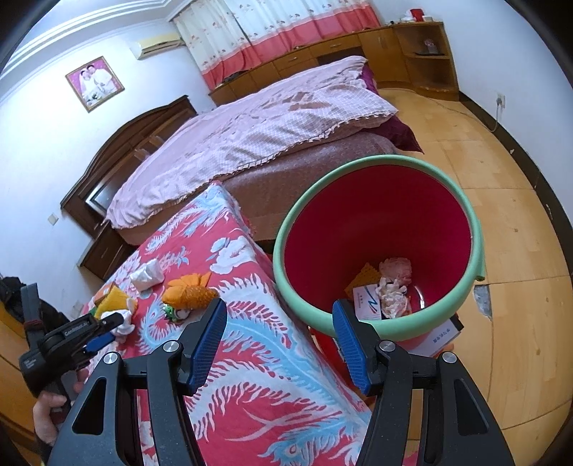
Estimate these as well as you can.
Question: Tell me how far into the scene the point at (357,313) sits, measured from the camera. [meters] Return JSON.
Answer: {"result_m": 0.382}

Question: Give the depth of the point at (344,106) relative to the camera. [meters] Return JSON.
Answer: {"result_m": 0.498}

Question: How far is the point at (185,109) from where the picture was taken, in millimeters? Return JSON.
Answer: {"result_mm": 2301}

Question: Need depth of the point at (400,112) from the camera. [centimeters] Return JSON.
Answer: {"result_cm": 142.2}

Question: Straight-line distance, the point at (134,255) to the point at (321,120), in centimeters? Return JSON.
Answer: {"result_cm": 58.8}

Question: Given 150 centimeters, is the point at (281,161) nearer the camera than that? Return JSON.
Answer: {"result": true}

